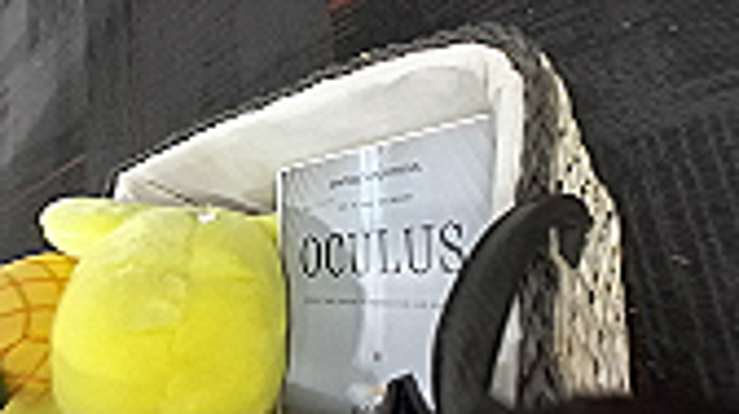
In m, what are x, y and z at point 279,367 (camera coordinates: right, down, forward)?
(-0.048, 0.095, 0.231)

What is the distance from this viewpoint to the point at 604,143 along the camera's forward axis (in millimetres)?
294

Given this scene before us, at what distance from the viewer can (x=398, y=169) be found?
21.2 cm

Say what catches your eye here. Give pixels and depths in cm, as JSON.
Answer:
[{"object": "pale box", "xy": [384, 253], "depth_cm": 21.0}]

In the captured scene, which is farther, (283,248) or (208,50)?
(208,50)

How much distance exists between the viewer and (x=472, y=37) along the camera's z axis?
0.172 m

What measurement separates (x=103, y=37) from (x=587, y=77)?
928 millimetres

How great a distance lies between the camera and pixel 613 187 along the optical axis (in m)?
0.287

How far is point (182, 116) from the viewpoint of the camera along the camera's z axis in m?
0.619

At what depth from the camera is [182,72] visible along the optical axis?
63.3 centimetres

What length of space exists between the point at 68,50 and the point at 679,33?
1.165 m

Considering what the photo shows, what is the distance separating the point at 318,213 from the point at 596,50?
0.258 meters

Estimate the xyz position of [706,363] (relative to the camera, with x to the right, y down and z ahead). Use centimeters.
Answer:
(22.6, 10.0, 24.8)

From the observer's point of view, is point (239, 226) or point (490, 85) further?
point (239, 226)

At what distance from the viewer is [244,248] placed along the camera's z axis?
0.237 meters

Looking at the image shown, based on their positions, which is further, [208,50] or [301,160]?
[208,50]

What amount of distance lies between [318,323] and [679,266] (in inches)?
9.74

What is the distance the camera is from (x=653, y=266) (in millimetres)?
269
